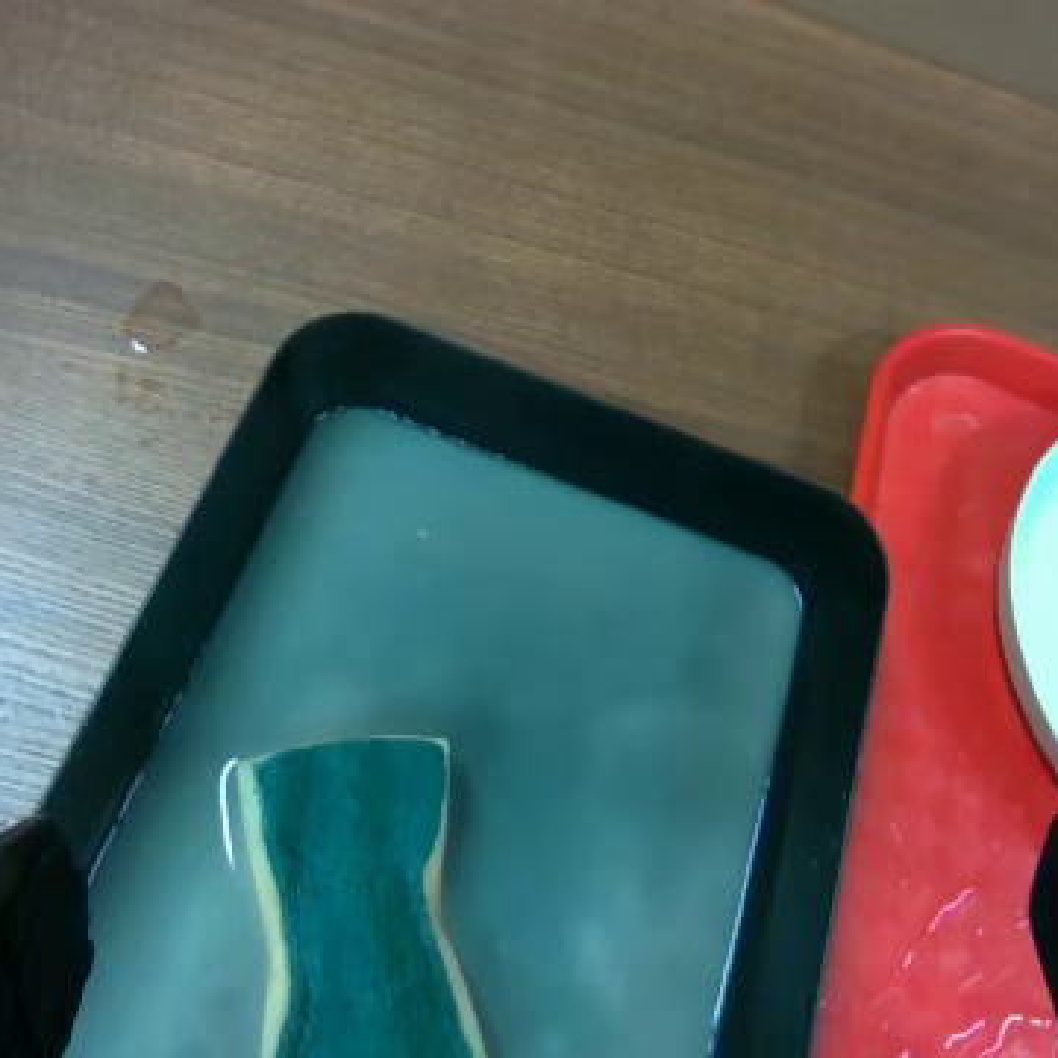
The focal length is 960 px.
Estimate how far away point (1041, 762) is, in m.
0.31
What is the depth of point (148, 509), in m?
0.28
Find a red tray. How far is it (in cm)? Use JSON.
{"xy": [933, 971], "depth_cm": 27.6}
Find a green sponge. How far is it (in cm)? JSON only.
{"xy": [339, 797], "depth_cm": 23.3}
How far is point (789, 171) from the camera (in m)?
0.39
